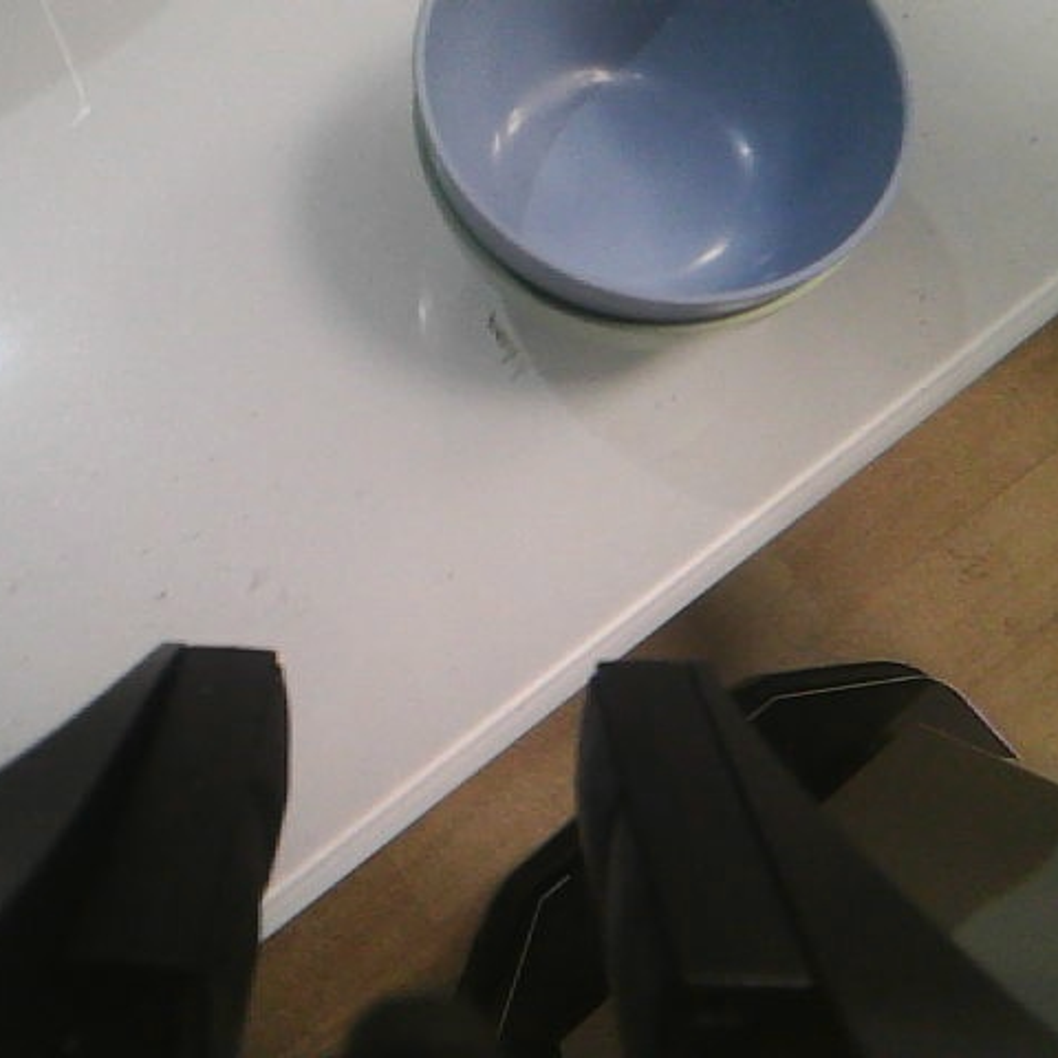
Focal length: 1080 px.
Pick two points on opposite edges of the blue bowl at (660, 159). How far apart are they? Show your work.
True size ≈ 12.7 cm
Edges: (424, 160), (900, 160)
Apparent size = 900 - 424 = 476 px
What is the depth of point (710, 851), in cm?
8.3
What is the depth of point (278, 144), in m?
0.364
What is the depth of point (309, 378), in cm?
34.2
